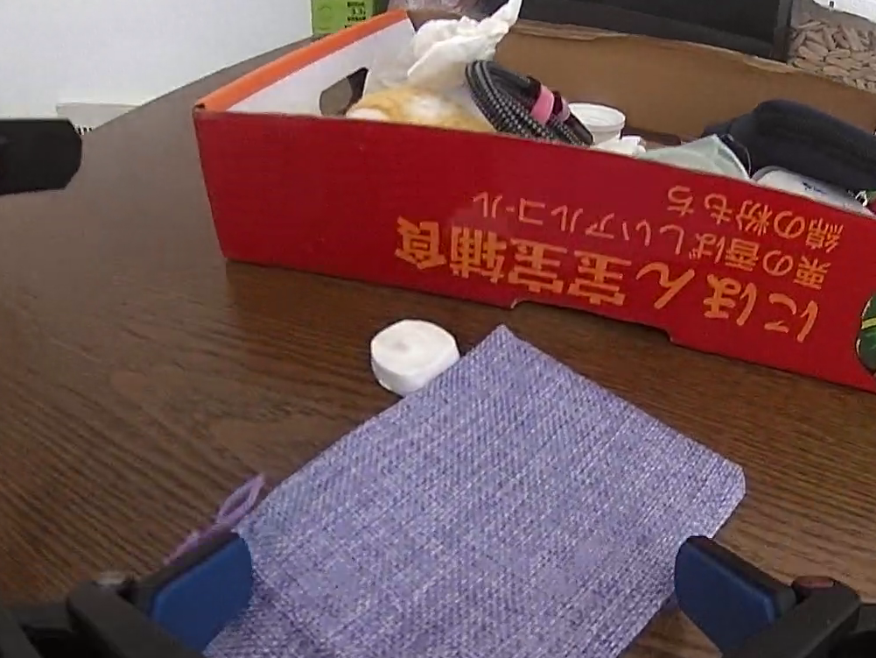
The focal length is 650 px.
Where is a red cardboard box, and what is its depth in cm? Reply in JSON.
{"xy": [604, 271], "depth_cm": 21.8}
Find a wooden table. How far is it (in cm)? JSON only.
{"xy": [25, 418], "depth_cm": 19.7}
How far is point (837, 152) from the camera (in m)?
0.228
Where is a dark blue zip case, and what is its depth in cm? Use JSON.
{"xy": [810, 148], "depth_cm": 23.2}
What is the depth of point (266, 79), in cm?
25.8
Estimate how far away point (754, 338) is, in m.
0.216
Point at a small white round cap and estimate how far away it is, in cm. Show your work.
Position in the image: (413, 355)
Endpoints: (373, 376), (448, 331)
Size in the image = sqrt((448 - 373)^2 + (376 - 331)^2) = 87 px
Actual size: about 2.9 cm
Distance from the camera = focal length * actual size / size in the image = 650 * 2.9 / 87 = 21.7 cm
